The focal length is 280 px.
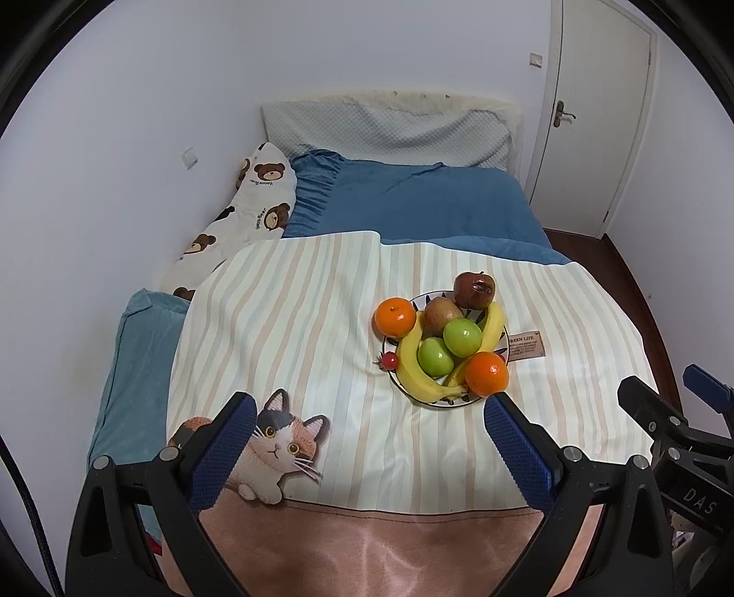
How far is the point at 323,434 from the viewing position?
341mm

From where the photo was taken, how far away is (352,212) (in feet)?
3.909

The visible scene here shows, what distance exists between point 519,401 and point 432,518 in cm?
20.2

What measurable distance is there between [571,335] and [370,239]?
39.3cm

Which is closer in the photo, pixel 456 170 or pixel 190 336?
pixel 190 336

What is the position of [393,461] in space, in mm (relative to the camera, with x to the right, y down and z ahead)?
(32, 195, 330)

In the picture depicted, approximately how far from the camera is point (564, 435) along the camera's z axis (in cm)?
29.7

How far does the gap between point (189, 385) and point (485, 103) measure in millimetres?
1770

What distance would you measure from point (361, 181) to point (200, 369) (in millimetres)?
1252

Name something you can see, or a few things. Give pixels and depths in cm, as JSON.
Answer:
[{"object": "dark red apple", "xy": [475, 290], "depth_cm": 38.0}, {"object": "bear-print pillow", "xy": [257, 206], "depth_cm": 114.2}, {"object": "striped blanket", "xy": [298, 321], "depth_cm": 44.1}, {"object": "blue sheet", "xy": [426, 202], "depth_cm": 120.9}, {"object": "grey pillow", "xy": [390, 133], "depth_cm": 137.2}, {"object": "brown pear", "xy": [440, 312], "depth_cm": 40.6}]

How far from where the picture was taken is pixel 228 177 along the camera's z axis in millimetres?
1165

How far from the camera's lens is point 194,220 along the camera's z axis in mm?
980

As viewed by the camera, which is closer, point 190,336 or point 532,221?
point 190,336

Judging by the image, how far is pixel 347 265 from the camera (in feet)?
1.612

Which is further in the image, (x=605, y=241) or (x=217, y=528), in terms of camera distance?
(x=605, y=241)

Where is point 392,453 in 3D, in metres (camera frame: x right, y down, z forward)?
(0.031, 0.186, 0.337)

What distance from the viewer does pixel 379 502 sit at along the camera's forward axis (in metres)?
0.298

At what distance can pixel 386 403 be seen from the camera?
0.373m
